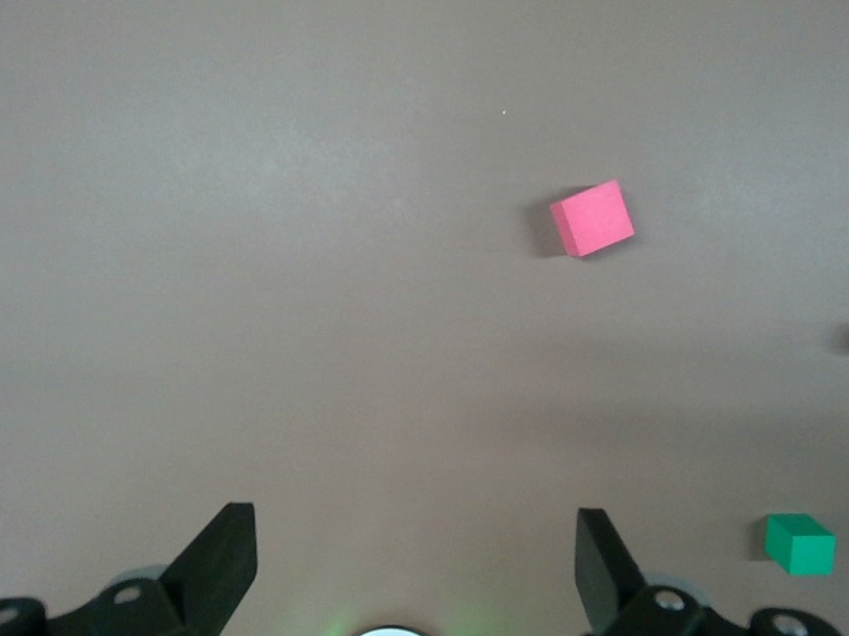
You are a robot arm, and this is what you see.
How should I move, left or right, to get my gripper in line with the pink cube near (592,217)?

right

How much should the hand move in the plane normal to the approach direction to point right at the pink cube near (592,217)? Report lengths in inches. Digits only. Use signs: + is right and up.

(6.0, 5.6)

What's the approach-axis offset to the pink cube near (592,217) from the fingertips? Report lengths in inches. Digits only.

15.6

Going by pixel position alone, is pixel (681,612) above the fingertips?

no

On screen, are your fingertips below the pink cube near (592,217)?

yes

